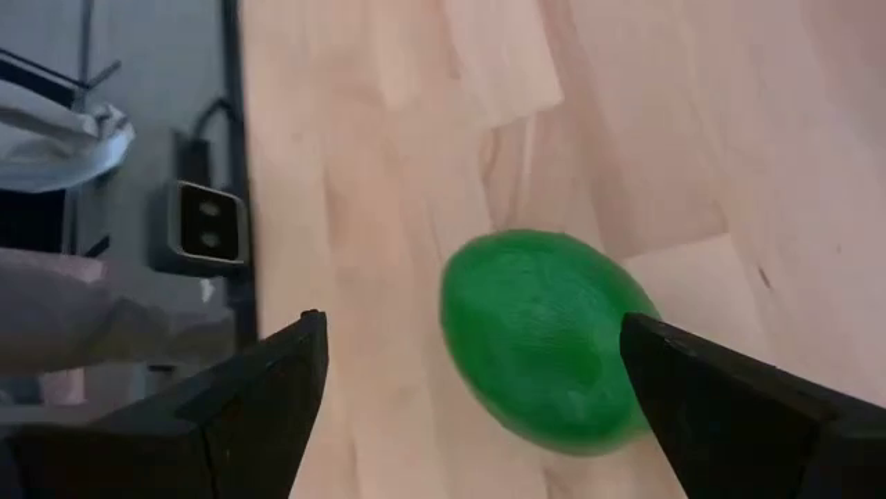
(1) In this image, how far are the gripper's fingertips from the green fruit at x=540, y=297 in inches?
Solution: 1.5
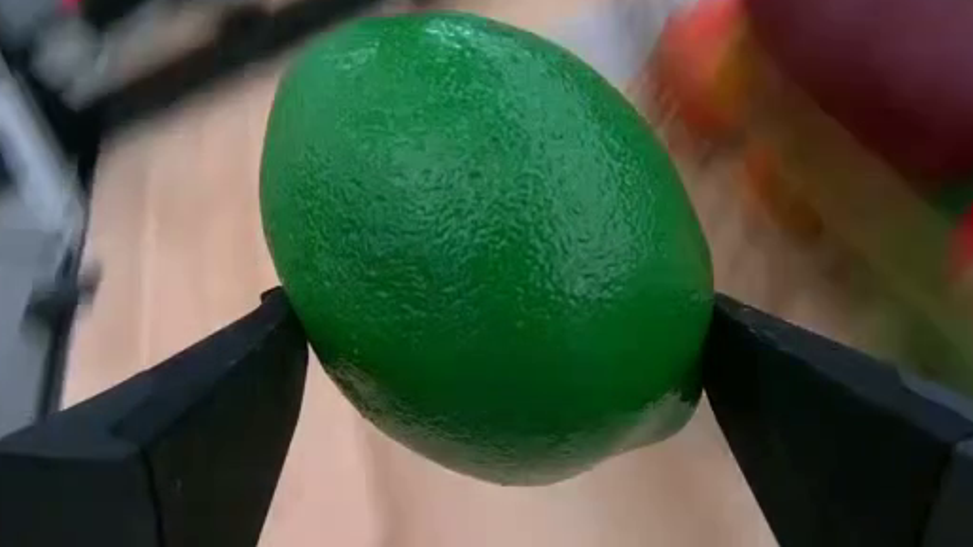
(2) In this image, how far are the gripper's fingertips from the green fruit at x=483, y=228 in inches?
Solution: 1.3
